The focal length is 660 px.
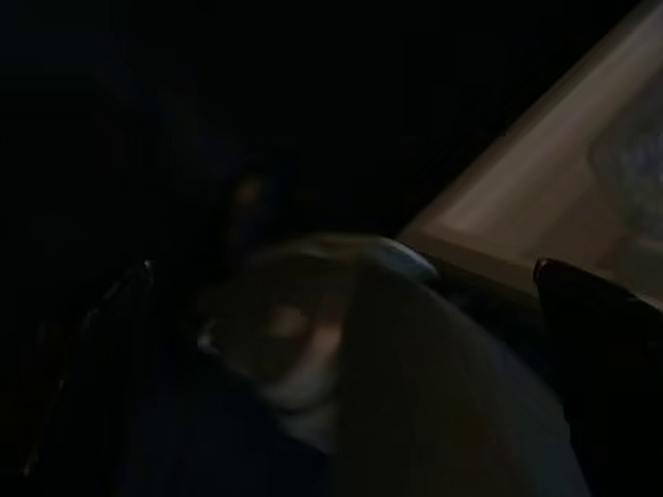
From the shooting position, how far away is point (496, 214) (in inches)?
23.88

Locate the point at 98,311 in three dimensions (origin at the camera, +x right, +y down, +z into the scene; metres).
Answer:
(-0.031, 0.009, 0.088)

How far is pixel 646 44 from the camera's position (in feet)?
1.991

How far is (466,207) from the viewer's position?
61.0cm

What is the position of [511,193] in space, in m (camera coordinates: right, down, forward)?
(0.167, -0.052, 0.615)

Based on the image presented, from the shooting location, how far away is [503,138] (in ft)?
2.250

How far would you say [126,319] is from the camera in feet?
0.315

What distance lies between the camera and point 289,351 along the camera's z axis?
0.337 meters

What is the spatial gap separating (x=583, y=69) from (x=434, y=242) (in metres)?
0.276

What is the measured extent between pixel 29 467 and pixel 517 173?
1.971 ft

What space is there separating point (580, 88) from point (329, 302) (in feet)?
1.384

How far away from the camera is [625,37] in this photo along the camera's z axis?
0.636 meters

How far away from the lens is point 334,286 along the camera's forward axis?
342mm

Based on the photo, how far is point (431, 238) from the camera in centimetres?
54.6

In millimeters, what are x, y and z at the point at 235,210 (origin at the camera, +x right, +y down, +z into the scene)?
(-96, -38, 645)
